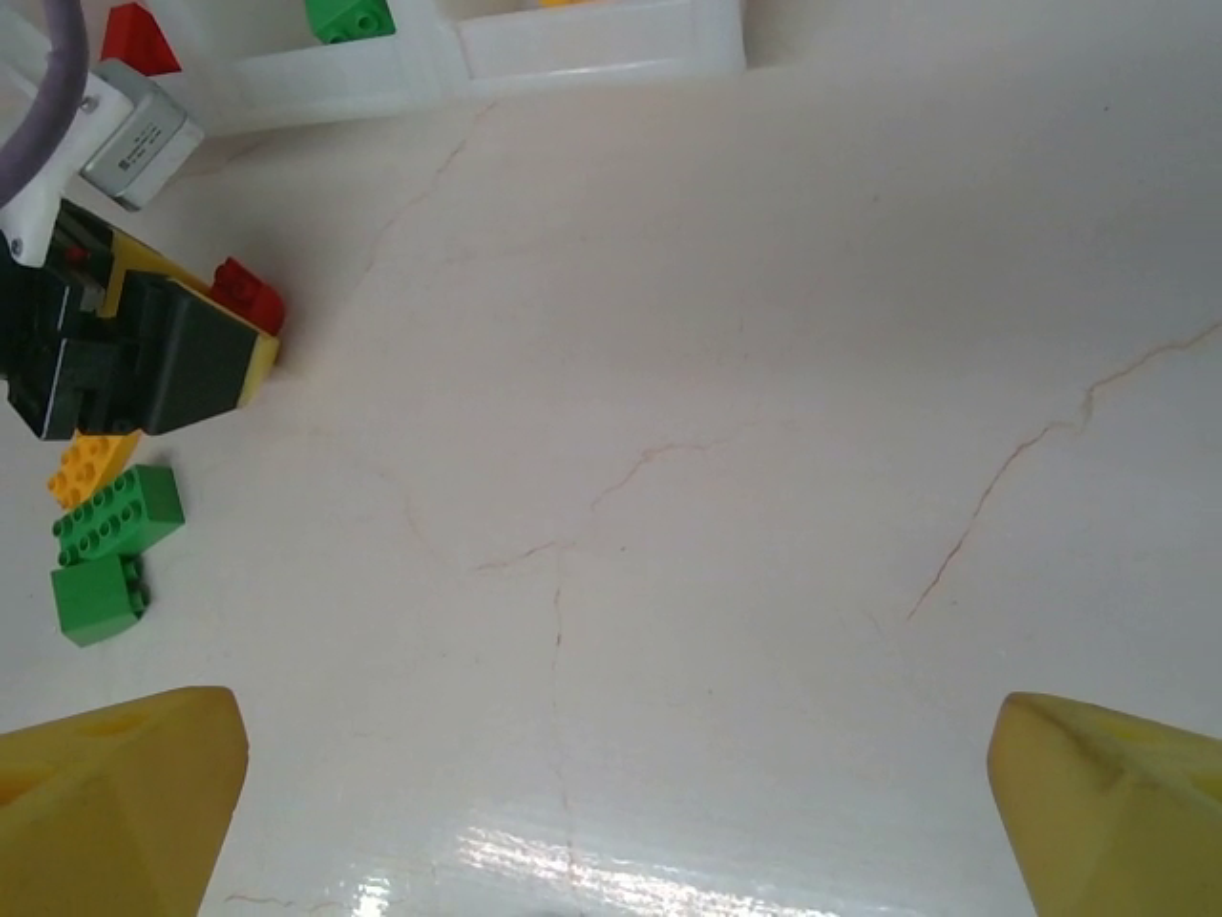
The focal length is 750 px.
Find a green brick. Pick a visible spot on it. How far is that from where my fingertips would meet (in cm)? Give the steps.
Where the fingertips would meet: at (618, 726), depth ≈ 9.4 cm
Green brick: at (134, 511), depth ≈ 34.8 cm
Forward = object depth - fingertip depth = 34.8 - 9.4 = 25.4 cm
Right of the fingertips ≈ -22.2 cm
Down from the fingertips ≈ -0.9 cm
Straight-line distance = √(forward² + right² + down²) = √(25.4² + (-22.2)² + (-0.9)²) = 33.7 cm
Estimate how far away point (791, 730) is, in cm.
24.2
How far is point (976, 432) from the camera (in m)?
0.232
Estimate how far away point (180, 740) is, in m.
0.082
